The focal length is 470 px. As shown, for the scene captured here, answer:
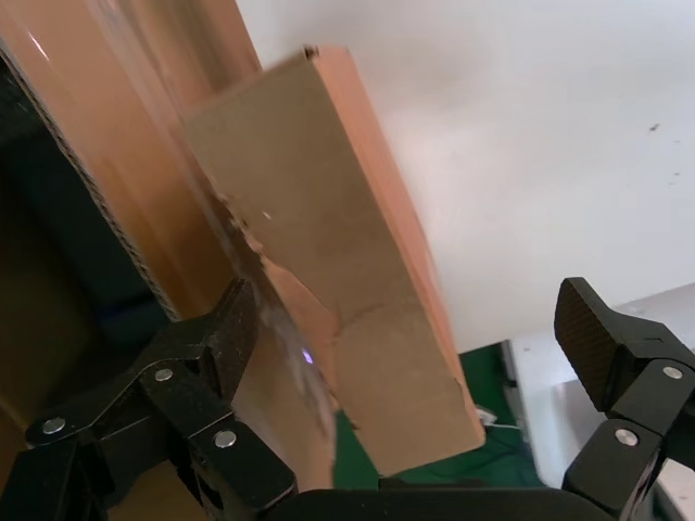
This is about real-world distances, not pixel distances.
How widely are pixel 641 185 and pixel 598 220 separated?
48mm

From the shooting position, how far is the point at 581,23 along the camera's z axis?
0.361 metres

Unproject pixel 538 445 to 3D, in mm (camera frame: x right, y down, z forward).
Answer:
(405, 394, 978)

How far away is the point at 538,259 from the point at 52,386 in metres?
0.495

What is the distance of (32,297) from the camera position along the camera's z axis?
1.526 feet

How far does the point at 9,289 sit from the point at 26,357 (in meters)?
0.066

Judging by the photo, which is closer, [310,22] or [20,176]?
[310,22]

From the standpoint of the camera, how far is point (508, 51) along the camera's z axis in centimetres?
37.1

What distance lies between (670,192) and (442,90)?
0.243 metres

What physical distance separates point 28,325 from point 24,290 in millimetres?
33

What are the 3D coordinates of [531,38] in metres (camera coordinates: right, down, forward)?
(0.145, -0.175, 0.367)

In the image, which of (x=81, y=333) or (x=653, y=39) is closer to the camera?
(x=653, y=39)

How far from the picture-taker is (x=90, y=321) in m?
0.515

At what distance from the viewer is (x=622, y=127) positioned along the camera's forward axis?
15.76 inches

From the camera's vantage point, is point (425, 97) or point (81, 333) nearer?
point (425, 97)

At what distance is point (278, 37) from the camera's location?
1.204 feet

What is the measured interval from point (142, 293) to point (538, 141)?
16.38 inches

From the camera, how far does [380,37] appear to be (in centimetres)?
36.7

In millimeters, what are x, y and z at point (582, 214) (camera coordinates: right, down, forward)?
(225, -44, 442)

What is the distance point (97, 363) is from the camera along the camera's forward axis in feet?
1.623

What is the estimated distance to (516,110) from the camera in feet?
1.293
